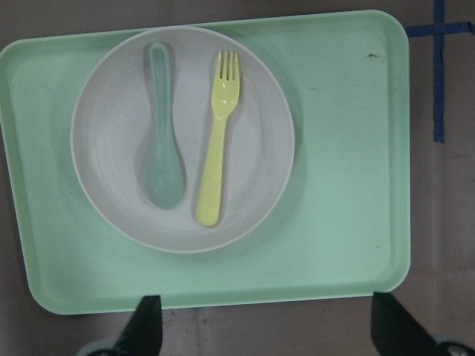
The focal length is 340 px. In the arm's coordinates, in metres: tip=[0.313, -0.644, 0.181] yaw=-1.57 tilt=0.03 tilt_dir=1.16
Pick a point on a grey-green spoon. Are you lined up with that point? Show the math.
Grey-green spoon: at (164, 170)
Spot straight below the gripper: (256, 226)
Error right in the image ≈ -0.087 m
Error up in the image ≈ 0.052 m
Image right, in the arm's axes = (cos(yaw), sin(yaw)) = (cos(-1.57), sin(-1.57)) = (0.001, -1.000)
Image up, in the arm's axes = (-sin(yaw), cos(yaw)) = (1.000, 0.001)
Move = error right × image right + error up × image up = -0.087 × (0.001, -1.000) + 0.052 × (1.000, 0.001) = (0.052, 0.087) m
Target = tip + move = (0.313, -0.644) + (0.052, 0.087) = (0.365, -0.557) m
Distance to move = √(0.052² + 0.087²) = 0.101 m
Lined up (within 0.02 m)? 0.101 ≥ 0.02, so no
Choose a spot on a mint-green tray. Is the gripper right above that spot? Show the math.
Mint-green tray: at (334, 240)
Spot straight below the gripper: (256, 226)
Error right in the image ≈ 0.077 m
Error up in the image ≈ -0.020 m
Image right, in the arm's axes = (cos(yaw), sin(yaw)) = (cos(-1.57), sin(-1.57)) = (0.001, -1.000)
Image up, in the arm's axes = (-sin(yaw), cos(yaw)) = (1.000, 0.001)
Move = error right × image right + error up × image up = 0.077 × (0.001, -1.000) + (-0.020) × (1.000, 0.001) = (-0.020, -0.077) m
Target = tip + move = (0.313, -0.644) + (-0.020, -0.077) = (0.293, -0.721) m
Distance to move = √((-0.020)² + (-0.077)²) = 0.080 m
Lined up (within 0.02 m)? 0.080 ≥ 0.02, so no
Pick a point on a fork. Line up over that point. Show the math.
Fork: at (225, 96)
Spot straight below the gripper: (256, 226)
Error right in the image ≈ -0.028 m
Error up in the image ≈ 0.120 m
Image right, in the arm's axes = (cos(yaw), sin(yaw)) = (cos(-1.57), sin(-1.57)) = (0.001, -1.000)
Image up, in the arm's axes = (-sin(yaw), cos(yaw)) = (1.000, 0.001)
Move = error right × image right + error up × image up = -0.028 × (0.001, -1.000) + 0.120 × (1.000, 0.001) = (0.120, 0.028) m
Target = tip + move = (0.313, -0.644) + (0.120, 0.028) = (0.433, -0.616) m
Distance to move = √(0.120² + 0.028²) = 0.123 m
Already lined up (within 0.02 m)? 0.123 ≥ 0.02, so no
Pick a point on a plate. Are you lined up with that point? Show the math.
Plate: at (111, 130)
Spot straight below the gripper: (256, 226)
Error right in the image ≈ -0.136 m
Error up in the image ≈ 0.091 m
Image right, in the arm's axes = (cos(yaw), sin(yaw)) = (cos(-1.57), sin(-1.57)) = (0.001, -1.000)
Image up, in the arm's axes = (-sin(yaw), cos(yaw)) = (1.000, 0.001)
Move = error right × image right + error up × image up = -0.136 × (0.001, -1.000) + 0.091 × (1.000, 0.001) = (0.091, 0.136) m
Target = tip + move = (0.313, -0.644) + (0.091, 0.136) = (0.404, -0.508) m
Distance to move = √(0.091² + 0.136²) = 0.164 m
Lined up (within 0.02 m)? 0.164 ≥ 0.02, so no
